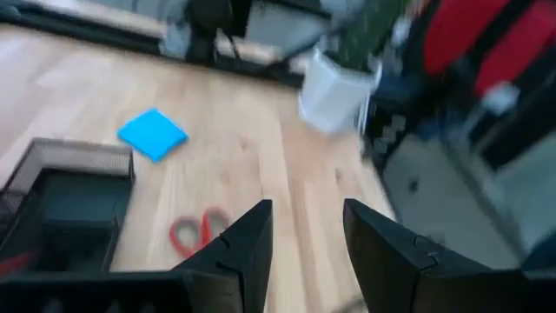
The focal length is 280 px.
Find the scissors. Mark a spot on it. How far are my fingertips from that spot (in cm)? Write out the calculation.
Where the fingertips would meet: at (306, 208), depth ≈ 11.0 cm
Scissors: at (215, 221), depth ≈ 36.6 cm
Forward = object depth - fingertip depth = 36.6 - 11.0 = 25.6 cm
Right of the fingertips ≈ -9.5 cm
Down from the fingertips ≈ 6.1 cm
Straight-line distance = √(forward² + right² + down²) = √(25.6² + (-9.5)² + 6.1²) = 28.0 cm
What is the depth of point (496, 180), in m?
2.261
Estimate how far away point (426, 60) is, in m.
1.648
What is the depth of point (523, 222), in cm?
212.0
